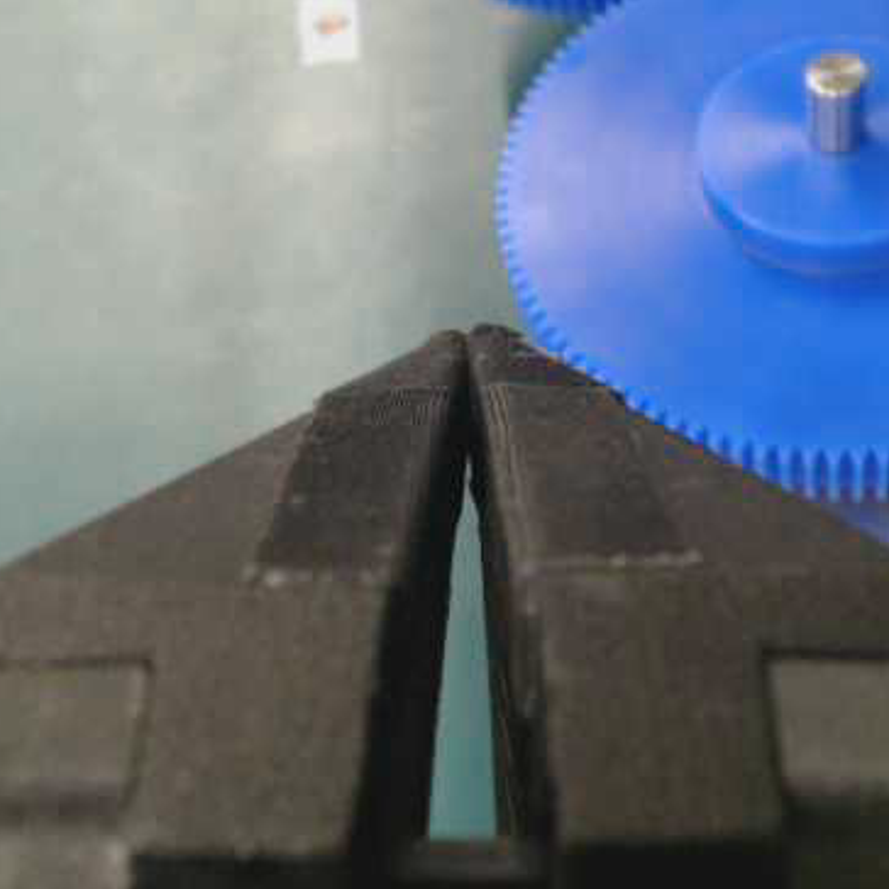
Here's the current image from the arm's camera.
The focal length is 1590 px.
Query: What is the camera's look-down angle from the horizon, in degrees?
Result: approx. 56°
